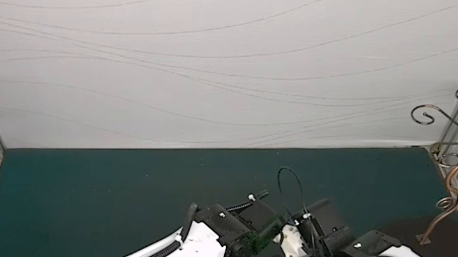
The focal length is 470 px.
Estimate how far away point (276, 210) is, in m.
0.708
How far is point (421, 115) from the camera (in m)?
0.849
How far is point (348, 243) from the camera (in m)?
0.660
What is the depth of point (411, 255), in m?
0.601
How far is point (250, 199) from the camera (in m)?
0.730
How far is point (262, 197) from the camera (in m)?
0.740
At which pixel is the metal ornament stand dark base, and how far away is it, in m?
(428, 236), 1.029 m
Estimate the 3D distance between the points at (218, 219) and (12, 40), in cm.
68.1
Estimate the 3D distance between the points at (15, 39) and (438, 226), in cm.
98.9
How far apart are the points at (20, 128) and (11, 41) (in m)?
0.266
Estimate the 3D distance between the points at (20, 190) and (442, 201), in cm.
96.4
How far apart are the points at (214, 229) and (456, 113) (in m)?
0.863
